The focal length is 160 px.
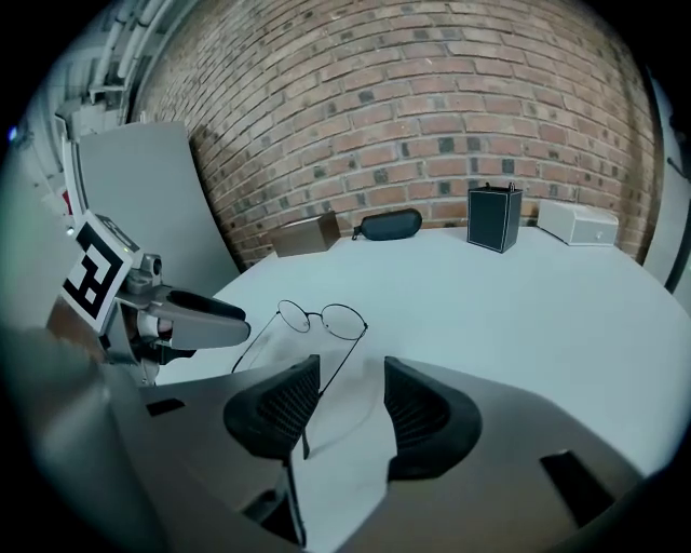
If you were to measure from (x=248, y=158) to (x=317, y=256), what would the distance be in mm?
496

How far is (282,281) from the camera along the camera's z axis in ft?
1.25

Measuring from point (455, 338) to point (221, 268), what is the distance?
2.922 feet

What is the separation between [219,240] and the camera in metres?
0.65

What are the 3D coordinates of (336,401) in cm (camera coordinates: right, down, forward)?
(-1.3, 12.2, 13.5)

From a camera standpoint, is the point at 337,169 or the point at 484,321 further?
the point at 337,169

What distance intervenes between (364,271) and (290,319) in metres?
0.16

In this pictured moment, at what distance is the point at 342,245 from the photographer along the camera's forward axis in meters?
0.48

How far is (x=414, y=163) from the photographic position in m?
0.38

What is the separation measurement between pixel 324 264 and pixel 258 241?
1.612 ft

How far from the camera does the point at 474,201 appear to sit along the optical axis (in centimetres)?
26.1

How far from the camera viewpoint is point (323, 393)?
0.472 feet

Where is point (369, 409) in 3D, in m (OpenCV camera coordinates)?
(0.018, 0.121, 0.122)

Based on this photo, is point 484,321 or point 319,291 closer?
point 484,321

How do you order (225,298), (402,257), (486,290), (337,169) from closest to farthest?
(486,290)
(402,257)
(225,298)
(337,169)

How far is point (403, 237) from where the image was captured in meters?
0.41

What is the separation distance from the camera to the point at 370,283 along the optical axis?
28.4 centimetres
